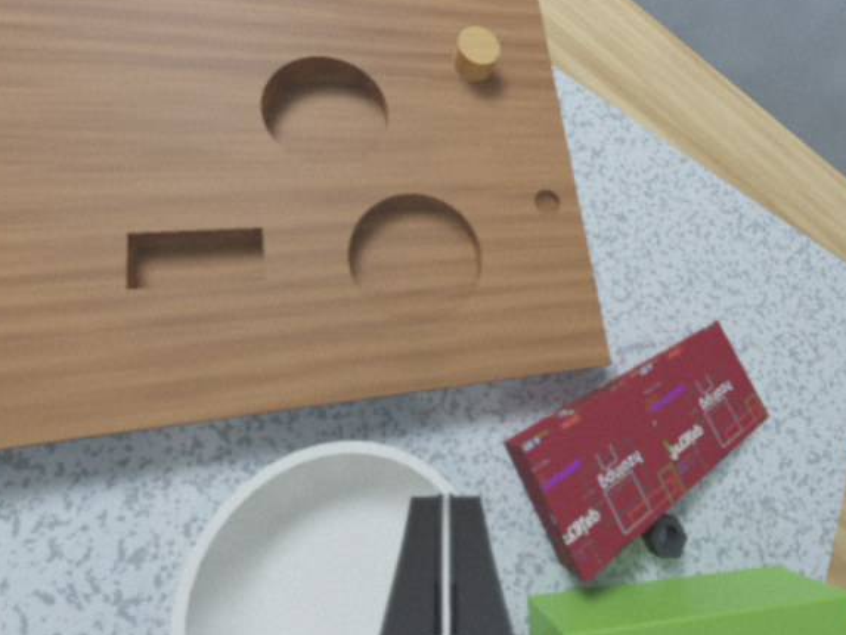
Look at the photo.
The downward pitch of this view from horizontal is 76 degrees.
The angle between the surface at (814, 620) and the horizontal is 0 degrees.
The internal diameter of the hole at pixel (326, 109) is 4.2 cm.
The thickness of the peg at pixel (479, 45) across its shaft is 1.6 cm.
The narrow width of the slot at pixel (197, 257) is 1.7 cm.
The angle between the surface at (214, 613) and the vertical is 40 degrees.
